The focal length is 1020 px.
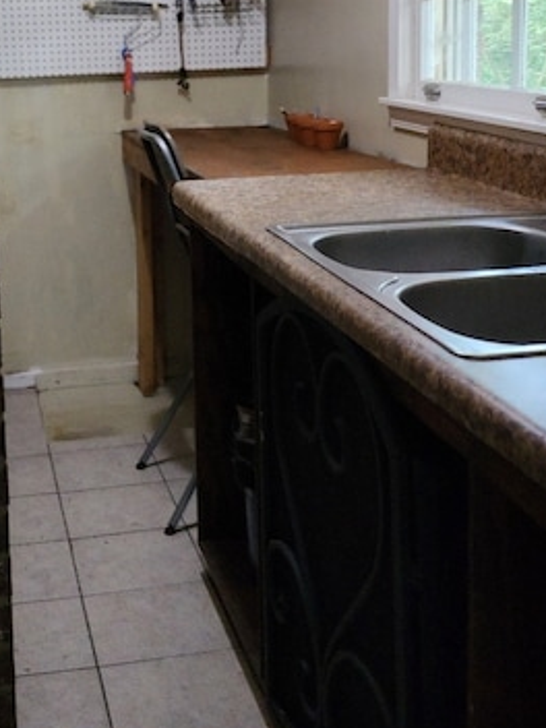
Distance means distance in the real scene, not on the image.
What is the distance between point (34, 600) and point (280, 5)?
222 centimetres

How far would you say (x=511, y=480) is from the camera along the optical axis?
1118 millimetres

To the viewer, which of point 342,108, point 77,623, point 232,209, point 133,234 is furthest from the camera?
point 133,234

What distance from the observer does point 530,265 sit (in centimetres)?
195

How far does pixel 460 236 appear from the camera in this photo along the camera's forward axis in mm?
2016

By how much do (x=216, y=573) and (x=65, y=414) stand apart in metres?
1.26

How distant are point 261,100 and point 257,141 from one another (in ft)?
1.55

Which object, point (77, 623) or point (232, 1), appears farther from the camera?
point (232, 1)

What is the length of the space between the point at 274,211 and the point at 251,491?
655 mm

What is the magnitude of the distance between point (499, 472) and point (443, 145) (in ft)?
5.18

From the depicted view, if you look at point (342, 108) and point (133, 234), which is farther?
point (133, 234)

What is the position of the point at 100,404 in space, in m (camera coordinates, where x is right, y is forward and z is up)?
(-0.64, 3.80, -0.14)

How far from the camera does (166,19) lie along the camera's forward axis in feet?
11.8

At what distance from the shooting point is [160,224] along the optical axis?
380 centimetres

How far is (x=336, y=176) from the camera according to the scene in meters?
2.55

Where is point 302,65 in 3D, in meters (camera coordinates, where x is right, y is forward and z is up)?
(0.11, 3.44, 1.03)

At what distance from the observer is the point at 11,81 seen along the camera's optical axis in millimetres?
3487

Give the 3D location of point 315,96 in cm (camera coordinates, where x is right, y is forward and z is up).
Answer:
(15, 338, 90)

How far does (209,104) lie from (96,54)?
0.48 m

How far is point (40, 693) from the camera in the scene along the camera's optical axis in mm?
2213

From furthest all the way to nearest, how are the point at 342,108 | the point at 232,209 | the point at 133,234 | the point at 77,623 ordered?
the point at 133,234
the point at 342,108
the point at 77,623
the point at 232,209

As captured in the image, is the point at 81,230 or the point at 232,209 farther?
the point at 81,230

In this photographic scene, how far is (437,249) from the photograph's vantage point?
2011 mm
